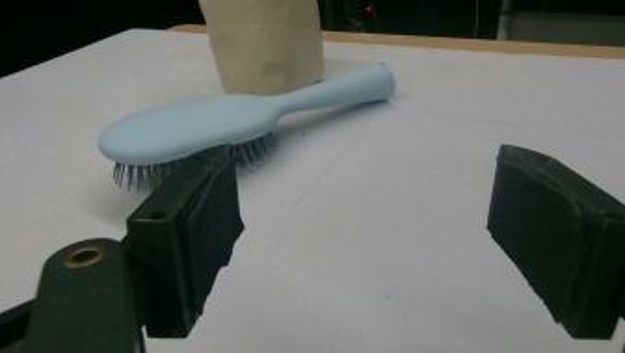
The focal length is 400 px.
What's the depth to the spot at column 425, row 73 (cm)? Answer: 38.2 centimetres
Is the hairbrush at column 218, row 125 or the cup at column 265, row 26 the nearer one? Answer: The hairbrush
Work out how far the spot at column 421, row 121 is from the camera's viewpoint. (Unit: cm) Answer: 30.7 centimetres
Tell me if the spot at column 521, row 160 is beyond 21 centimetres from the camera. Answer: No
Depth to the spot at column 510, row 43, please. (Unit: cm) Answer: 47.1 centimetres
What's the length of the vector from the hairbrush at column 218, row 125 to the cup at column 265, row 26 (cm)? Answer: 10.0 centimetres
